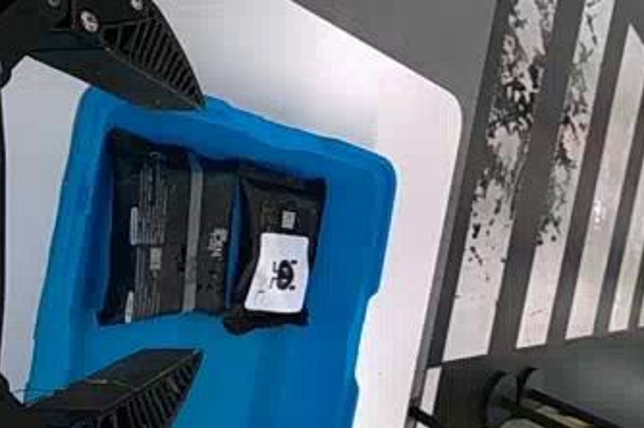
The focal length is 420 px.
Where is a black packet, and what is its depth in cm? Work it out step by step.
Location: (174, 187)
Edge pixels: (164, 314), (172, 146)
Span in the image = √((172 − 164)² + (314 − 146)²) = 168 px
Actual span ≈ 11.8 cm
Distance = focal length × actual span ÷ span in the image = 420 × 11.8 ÷ 168 = 29.5 cm
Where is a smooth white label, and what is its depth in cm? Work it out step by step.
Location: (276, 294)
Edge pixels: (274, 310), (283, 236)
Span in the image = √((283 − 274)² + (310 − 236)²) = 75 px
Actual span ≈ 6.2 cm
Distance = focal length × actual span ÷ span in the image = 420 × 6.2 ÷ 75 = 34.7 cm
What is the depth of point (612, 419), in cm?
403.4
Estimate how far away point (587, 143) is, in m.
2.652
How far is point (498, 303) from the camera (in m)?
2.207
